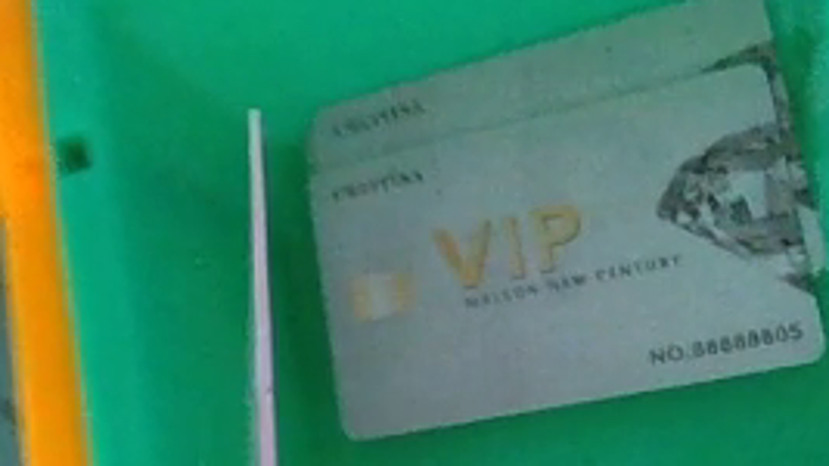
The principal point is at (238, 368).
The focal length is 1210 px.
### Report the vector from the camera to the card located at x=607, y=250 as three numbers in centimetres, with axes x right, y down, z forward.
(6.6, -2.1, 21.7)

